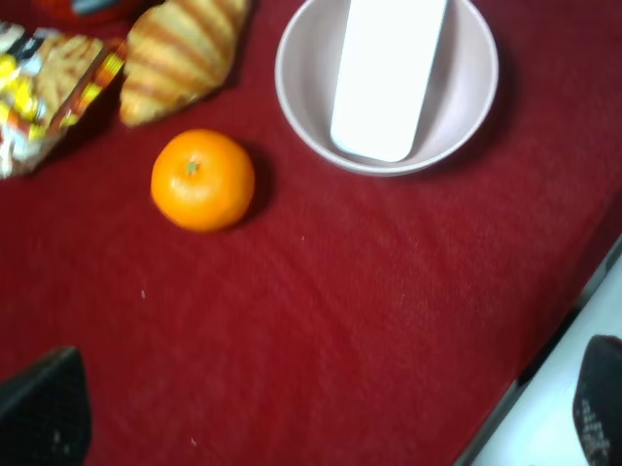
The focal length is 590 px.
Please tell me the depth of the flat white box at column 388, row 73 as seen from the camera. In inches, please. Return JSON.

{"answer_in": 16.5}

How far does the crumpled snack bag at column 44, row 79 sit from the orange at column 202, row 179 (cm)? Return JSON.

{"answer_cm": 15.8}

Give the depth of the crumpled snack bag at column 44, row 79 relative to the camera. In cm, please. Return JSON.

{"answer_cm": 45.9}

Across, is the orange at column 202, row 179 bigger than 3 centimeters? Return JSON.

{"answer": true}

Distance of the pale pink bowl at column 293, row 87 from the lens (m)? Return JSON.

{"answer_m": 0.429}

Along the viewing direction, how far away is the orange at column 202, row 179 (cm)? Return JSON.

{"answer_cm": 41.8}

